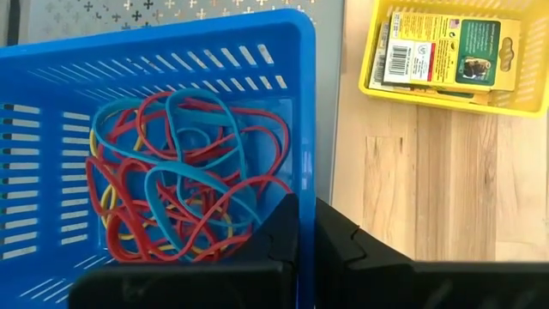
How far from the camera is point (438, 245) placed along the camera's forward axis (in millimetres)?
289

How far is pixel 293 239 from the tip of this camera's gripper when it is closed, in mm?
42

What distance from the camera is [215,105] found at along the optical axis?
0.619 feet

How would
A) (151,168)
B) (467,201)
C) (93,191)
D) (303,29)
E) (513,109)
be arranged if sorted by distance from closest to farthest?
(303,29) → (151,168) → (93,191) → (513,109) → (467,201)

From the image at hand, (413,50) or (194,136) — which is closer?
(194,136)

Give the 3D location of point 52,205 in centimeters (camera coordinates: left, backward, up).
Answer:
(16.5, -20.3, -3.6)

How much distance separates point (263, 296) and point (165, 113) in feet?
0.61

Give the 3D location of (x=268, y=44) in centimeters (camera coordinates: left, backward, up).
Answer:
(0.4, -11.8, 4.8)

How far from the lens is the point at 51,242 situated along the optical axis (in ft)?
0.66

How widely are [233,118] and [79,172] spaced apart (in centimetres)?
13.7

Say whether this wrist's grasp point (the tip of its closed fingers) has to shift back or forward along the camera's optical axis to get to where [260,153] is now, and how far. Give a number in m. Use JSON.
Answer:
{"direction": "forward", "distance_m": 0.085}

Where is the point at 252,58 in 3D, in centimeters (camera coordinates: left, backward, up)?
(1.2, -13.4, 4.8)

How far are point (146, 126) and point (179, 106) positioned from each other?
3.8 centimetres

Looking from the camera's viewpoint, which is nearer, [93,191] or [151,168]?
[151,168]

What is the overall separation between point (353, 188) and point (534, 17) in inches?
8.99

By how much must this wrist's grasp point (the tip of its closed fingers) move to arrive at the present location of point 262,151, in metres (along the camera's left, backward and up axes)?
(0.019, -0.084, 0.023)

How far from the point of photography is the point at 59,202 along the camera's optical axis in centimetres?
20.7

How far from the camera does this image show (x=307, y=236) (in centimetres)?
8.4

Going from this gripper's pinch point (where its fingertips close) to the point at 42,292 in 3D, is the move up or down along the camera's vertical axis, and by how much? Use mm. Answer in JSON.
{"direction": "down", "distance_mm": 63}

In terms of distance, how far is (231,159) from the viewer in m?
0.20

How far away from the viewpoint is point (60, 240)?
0.20m

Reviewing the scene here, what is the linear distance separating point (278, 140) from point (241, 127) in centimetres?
2.8

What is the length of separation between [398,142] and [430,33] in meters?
0.11

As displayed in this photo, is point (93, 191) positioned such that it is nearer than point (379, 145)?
Yes

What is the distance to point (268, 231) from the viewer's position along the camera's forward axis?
0.237 ft

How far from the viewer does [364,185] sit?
306 millimetres

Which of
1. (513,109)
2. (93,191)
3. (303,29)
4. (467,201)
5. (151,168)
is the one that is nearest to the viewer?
(303,29)
